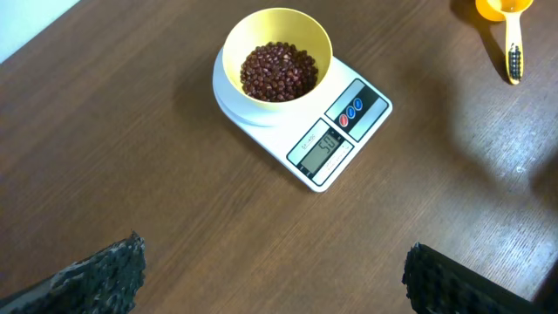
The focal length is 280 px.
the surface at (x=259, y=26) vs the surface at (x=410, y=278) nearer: The surface at (x=410, y=278)
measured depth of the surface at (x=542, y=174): 34.5 cm
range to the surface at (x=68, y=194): 36.4 cm
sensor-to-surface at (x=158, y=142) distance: 37.8 cm
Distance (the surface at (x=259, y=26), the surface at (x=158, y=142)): 19.8 cm
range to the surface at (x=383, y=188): 34.8 cm
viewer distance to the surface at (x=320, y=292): 32.1 cm
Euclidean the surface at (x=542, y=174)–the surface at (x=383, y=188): 19.7 cm
